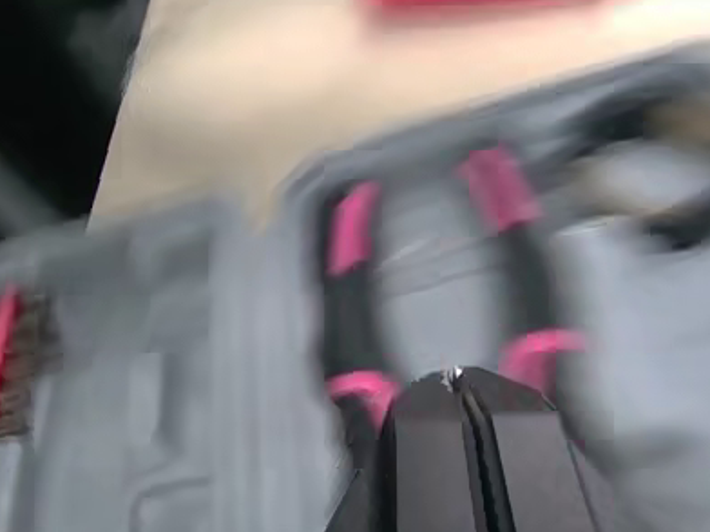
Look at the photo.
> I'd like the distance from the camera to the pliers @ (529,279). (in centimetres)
16.0 centimetres
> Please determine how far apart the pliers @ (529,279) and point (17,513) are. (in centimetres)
12.7 centimetres
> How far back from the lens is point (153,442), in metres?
0.165 metres
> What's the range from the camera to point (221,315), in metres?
0.181 metres
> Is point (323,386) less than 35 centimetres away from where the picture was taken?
yes
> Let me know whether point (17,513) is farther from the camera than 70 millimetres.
yes
